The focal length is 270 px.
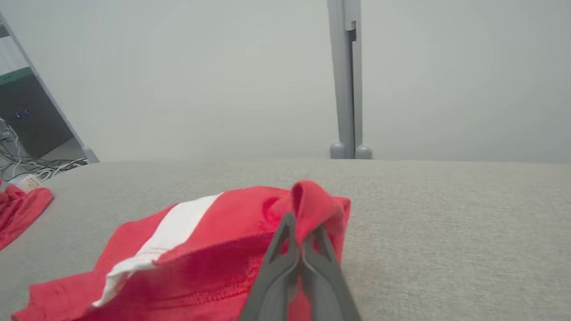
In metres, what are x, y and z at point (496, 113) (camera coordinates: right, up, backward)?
(0.412, 0.092, -0.523)

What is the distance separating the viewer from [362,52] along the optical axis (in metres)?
0.564

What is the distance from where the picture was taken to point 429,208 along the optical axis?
258mm

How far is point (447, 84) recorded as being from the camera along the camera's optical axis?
1.745ft

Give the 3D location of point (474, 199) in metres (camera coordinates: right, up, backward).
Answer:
(0.189, -0.039, -0.261)

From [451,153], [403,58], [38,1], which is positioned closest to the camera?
[403,58]

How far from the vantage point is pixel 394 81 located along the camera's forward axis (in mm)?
567

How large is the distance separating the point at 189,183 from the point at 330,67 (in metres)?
0.399

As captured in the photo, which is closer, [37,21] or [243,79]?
[243,79]

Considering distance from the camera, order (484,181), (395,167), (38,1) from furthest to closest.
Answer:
(38,1)
(395,167)
(484,181)

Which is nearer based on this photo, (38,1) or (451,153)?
(451,153)

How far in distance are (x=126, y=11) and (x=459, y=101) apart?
0.793 meters

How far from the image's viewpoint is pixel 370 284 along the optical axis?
0.193m

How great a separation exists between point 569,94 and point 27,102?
7.886 feet

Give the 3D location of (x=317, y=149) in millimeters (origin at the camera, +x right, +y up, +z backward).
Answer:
(86, 28, -732)

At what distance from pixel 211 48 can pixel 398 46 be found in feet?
1.385

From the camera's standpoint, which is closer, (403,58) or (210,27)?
(403,58)

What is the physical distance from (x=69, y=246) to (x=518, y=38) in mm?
727

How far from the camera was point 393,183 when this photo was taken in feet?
1.019

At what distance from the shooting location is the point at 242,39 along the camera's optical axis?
651 millimetres

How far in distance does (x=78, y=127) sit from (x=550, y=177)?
1.288 metres

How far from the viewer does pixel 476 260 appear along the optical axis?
0.197m

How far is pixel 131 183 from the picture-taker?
432 millimetres
